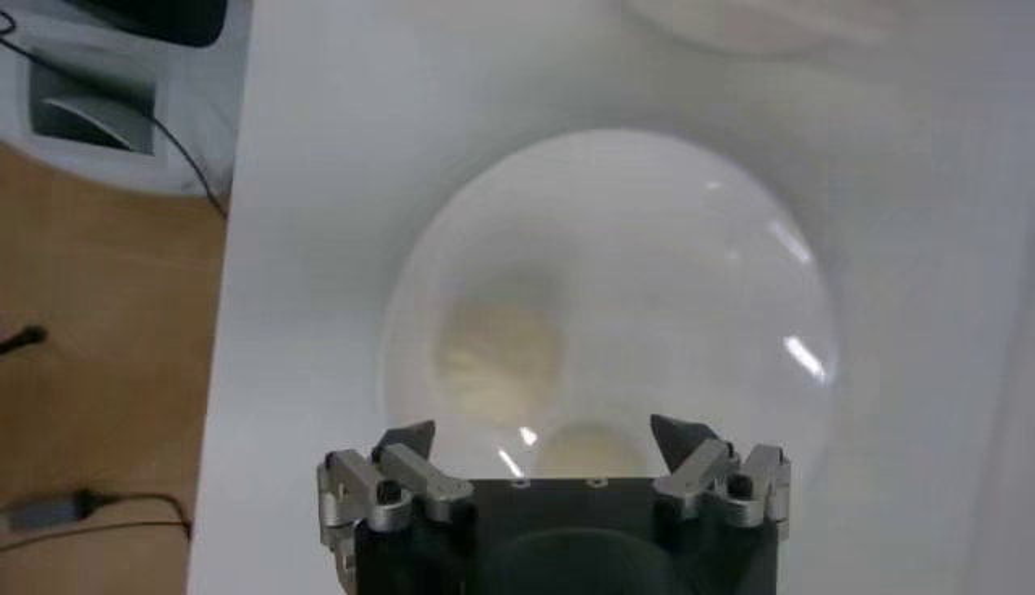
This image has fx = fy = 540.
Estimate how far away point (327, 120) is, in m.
0.337
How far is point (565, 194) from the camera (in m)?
0.353
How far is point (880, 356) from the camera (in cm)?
41.0
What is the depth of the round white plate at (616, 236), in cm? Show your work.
Real size ≈ 30.1 cm
Edges: (391, 300), (828, 308)
Size in the image = √((828 - 391)² + (308 - 300)²) = 437 px
Distance = focal length · real size / size in the image = 540 · 30.1 / 437 = 37.2 cm
